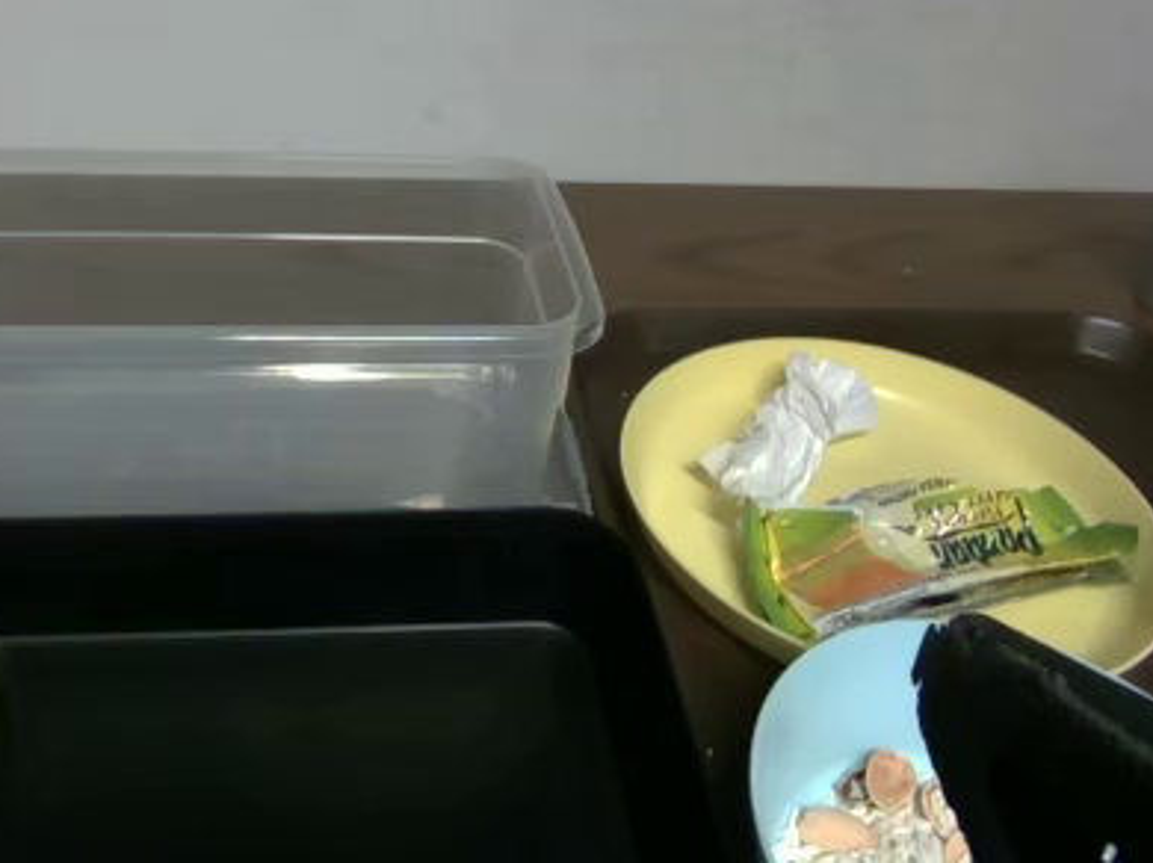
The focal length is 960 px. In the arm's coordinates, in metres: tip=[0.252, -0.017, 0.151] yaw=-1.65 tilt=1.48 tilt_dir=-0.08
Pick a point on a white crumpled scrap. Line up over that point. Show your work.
White crumpled scrap: pixel (787, 424)
Where the gripper would land: below the picture
Gap right in the picture ~ 0.130 m
Gap up in the picture ~ 0.224 m
Picture right, in the arm's axes = (cos(yaw), sin(yaw)) = (cos(-1.65), sin(-1.65)) = (-0.079, -0.997)
Picture up, in the arm's axes = (-sin(yaw), cos(yaw)) = (0.997, -0.079)
Move = gap right * picture right + gap up * picture up = 0.130 * (-0.079, -0.997) + 0.224 * (0.997, -0.079) = (0.213, -0.147) m
Target = tip + move = (0.252, -0.017) + (0.213, -0.147) = (0.465, -0.164) m
Distance to move = sqrt(0.213**2 + (-0.147)**2) = 0.259 m
Lined up before moving (within 0.02 m)? 0.259 >= 0.02, so no
